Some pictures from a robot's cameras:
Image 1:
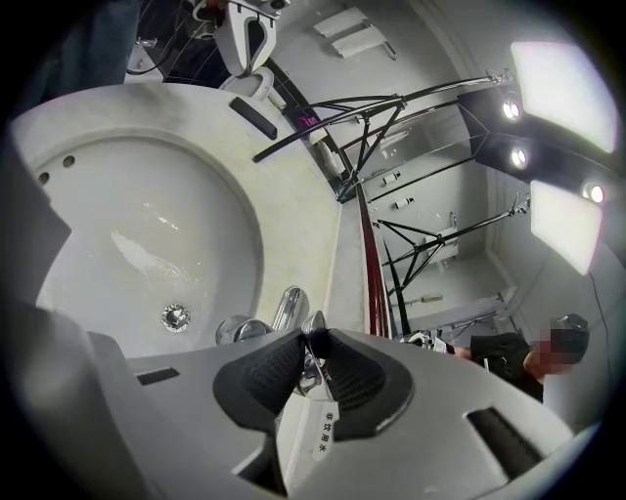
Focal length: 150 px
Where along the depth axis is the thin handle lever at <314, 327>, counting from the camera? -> 0.10 m
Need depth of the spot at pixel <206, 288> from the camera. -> 0.26 m
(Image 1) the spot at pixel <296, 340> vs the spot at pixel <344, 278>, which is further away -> The spot at pixel <344, 278>
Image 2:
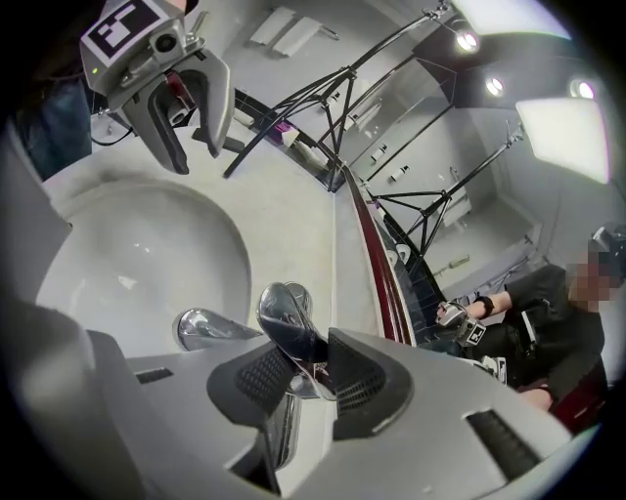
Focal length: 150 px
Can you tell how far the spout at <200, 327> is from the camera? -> 0.08 m
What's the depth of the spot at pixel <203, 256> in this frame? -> 0.27 m
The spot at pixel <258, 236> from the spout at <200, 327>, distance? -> 0.21 m
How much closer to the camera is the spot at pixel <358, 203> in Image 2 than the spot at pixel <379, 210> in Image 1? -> 0.79 m
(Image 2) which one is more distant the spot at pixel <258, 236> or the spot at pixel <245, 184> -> The spot at pixel <245, 184>
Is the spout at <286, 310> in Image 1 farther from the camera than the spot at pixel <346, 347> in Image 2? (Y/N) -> Y
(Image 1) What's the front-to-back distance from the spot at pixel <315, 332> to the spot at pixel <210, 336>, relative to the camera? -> 0.10 m
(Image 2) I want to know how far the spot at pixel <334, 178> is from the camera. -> 0.70 m
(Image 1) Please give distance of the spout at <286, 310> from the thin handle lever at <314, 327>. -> 0.14 m
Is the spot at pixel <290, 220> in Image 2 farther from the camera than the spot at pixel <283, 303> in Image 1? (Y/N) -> Y
